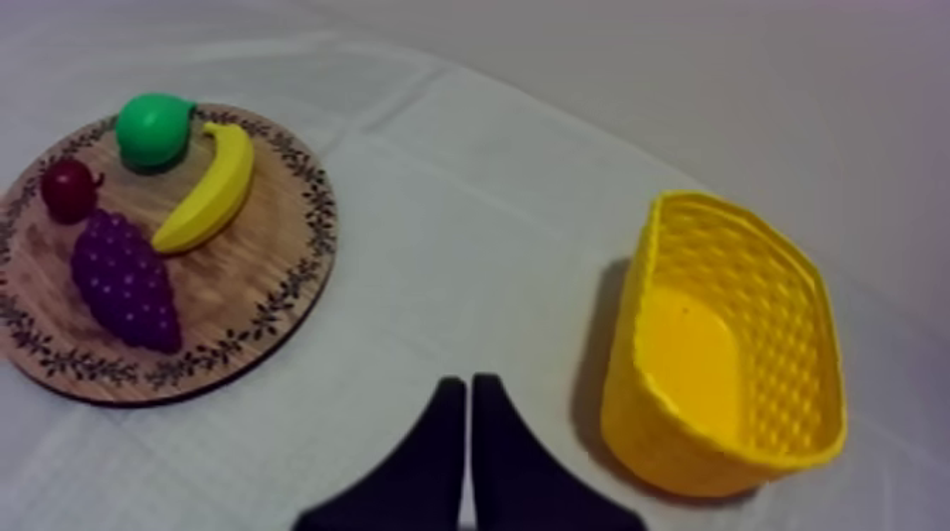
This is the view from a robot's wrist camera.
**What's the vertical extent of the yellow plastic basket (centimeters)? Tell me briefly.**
It stands 10 cm high.

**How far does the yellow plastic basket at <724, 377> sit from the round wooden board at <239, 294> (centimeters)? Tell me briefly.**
Around 38 cm.

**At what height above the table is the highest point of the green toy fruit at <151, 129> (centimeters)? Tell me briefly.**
Its top is 5 cm up.

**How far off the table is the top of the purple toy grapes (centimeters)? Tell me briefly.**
It reaches 5 cm.

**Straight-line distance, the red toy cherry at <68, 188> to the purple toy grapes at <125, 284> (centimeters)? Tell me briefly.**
Somewhere around 12 cm.

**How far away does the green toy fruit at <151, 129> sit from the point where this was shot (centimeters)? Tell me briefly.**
About 37 cm from the camera.

